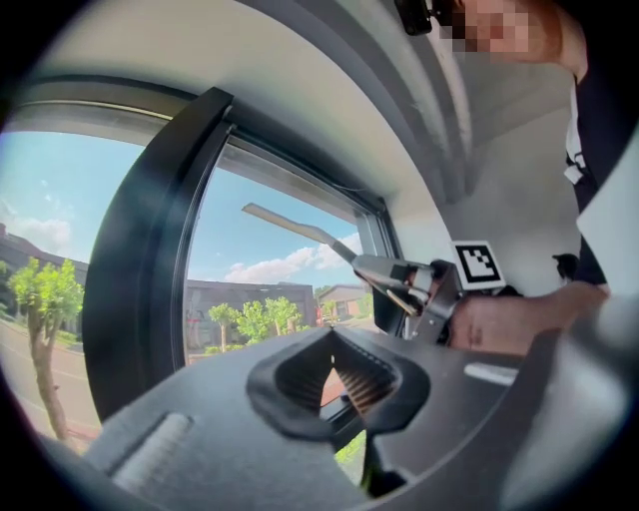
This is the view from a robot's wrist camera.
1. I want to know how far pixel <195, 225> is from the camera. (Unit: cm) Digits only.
20.6
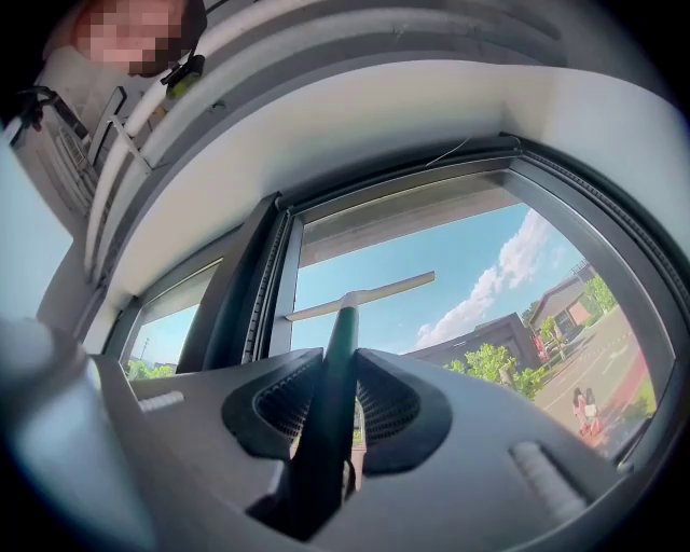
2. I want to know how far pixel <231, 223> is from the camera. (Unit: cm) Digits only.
53.5
